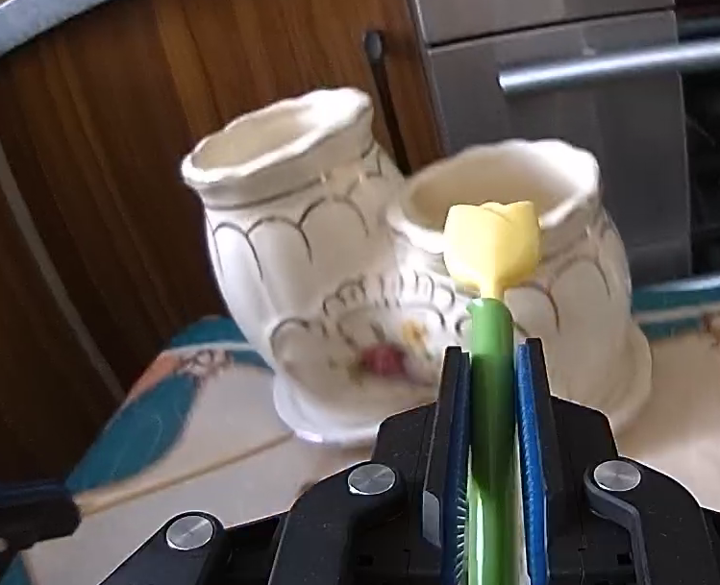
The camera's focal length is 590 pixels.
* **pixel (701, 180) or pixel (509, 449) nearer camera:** pixel (509, 449)
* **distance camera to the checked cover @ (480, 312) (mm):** no checked cover visible
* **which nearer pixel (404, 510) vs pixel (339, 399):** pixel (404, 510)
